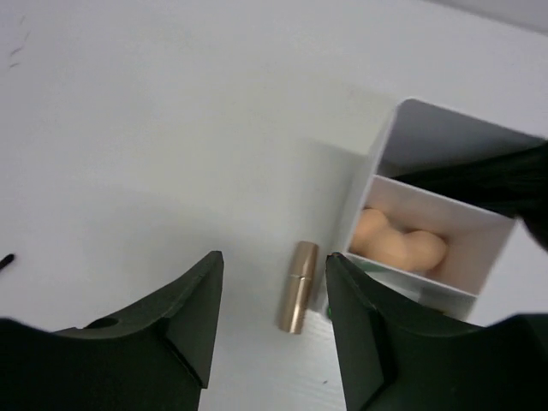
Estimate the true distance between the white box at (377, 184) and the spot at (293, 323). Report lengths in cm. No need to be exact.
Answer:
I get 14 cm.
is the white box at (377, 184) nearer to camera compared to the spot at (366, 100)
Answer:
yep
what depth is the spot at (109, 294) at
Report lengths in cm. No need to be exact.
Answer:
30 cm, roughly.
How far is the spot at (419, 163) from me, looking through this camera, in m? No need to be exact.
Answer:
Its depth is about 0.27 m.
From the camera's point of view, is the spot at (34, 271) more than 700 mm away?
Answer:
nope
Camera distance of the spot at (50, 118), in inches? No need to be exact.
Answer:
Roughly 13 in from the viewpoint.
